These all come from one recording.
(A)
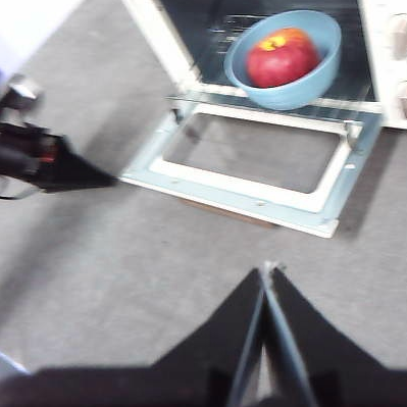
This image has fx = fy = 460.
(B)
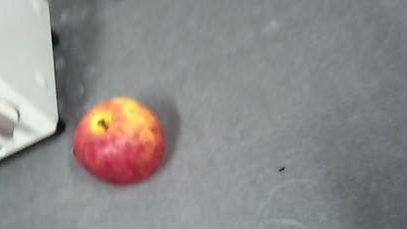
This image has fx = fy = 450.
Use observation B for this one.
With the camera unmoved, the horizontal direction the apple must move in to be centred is right.
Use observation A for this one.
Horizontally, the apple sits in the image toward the right.
